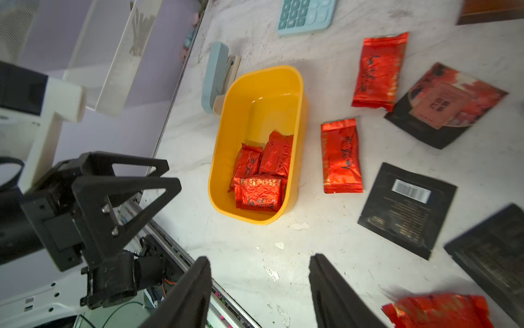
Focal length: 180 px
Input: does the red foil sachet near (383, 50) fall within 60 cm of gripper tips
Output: Yes
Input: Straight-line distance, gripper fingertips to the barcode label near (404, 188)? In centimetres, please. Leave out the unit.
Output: 23.9
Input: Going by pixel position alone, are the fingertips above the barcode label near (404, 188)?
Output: No
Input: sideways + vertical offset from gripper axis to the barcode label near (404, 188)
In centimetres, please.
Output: 18.9 right and 5.0 down
